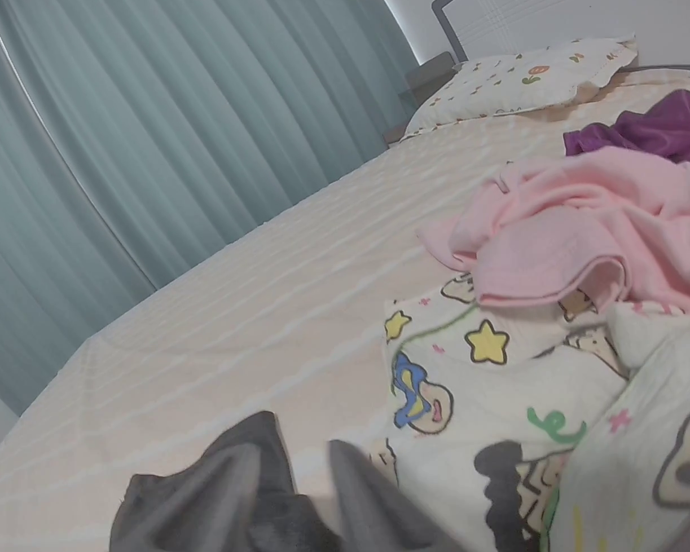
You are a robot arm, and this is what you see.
(1) Quick one: depth of the spot at (290, 181)? Measure in inches. A rough figure will do. Reply in plain English.
Solution: From the viewpoint of this photo, the spot at (290, 181) is 51 inches away.
(2) Quick one: depth of the spot at (104, 341)? Measure in inches. A rough figure will do. Reply in plain English.
Solution: From the viewpoint of this photo, the spot at (104, 341) is 27 inches away.
(3) Quick one: depth of the spot at (74, 384)? Measure in inches. A rough figure will do. Reply in plain English.
Solution: From the viewpoint of this photo, the spot at (74, 384) is 19 inches away.
(4) Quick one: depth of the spot at (368, 224)? Measure in inches. A rough figure will do. Reply in plain English.
Solution: From the viewpoint of this photo, the spot at (368, 224) is 18 inches away.
(5) Quick one: depth of the spot at (290, 400)? Measure in inches. A rough figure will do. Reply in plain English.
Solution: From the viewpoint of this photo, the spot at (290, 400) is 8 inches away.
(6) Quick one: depth of the spot at (238, 35)? Measure in inches. A rough figure will do. Reply in plain English.
Solution: From the viewpoint of this photo, the spot at (238, 35) is 40 inches away.
(7) How far back from the lens is the spot at (123, 160)? Measure in inches. A rough figure will do. Reply in plain English.
Solution: The camera depth at the spot at (123, 160) is 40 inches.
